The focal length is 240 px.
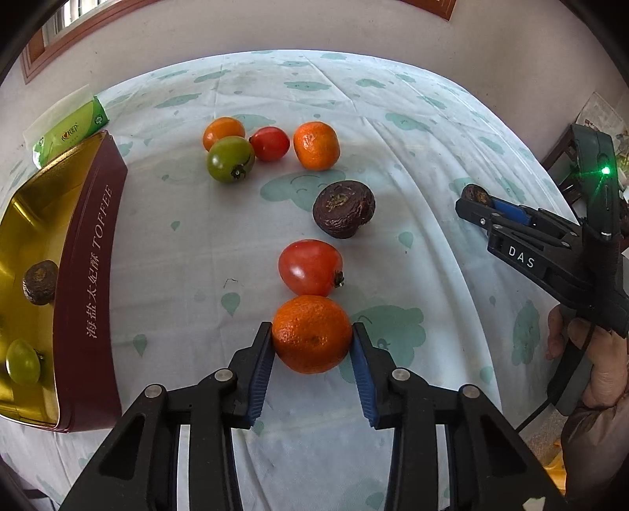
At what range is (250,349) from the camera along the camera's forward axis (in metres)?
0.094

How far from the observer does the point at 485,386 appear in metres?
0.120

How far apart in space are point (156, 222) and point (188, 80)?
32.3cm

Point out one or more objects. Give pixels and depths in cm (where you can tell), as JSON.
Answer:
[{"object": "green tissue pack", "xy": [69, 130]}, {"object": "orange tomato", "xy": [223, 132], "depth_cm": 16.4}, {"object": "wrinkled dark passion fruit", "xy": [343, 214], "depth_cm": 13.9}, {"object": "gold toffee tin", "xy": [94, 275]}, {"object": "red tomato", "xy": [309, 267], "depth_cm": 11.8}, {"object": "green tomato", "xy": [22, 362]}]

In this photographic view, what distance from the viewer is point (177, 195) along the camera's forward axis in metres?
0.162

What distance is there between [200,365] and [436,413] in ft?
0.373

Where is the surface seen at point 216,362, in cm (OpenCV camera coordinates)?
(-5.1, 5.1, 11.5)

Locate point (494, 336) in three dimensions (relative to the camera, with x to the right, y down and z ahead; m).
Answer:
(0.135, 0.052, 0.138)

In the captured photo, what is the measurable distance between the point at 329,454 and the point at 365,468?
23 millimetres

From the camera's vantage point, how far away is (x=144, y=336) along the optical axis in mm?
114

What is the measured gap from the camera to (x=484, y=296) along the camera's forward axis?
0.152m

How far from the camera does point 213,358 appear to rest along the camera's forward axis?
0.116m

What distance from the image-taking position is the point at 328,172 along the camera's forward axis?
187mm

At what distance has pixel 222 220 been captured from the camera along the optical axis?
155 mm

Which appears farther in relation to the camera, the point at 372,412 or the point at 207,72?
the point at 207,72

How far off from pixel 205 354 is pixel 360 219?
0.118 meters

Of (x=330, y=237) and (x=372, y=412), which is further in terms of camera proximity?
(x=330, y=237)

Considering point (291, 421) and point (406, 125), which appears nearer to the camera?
point (291, 421)
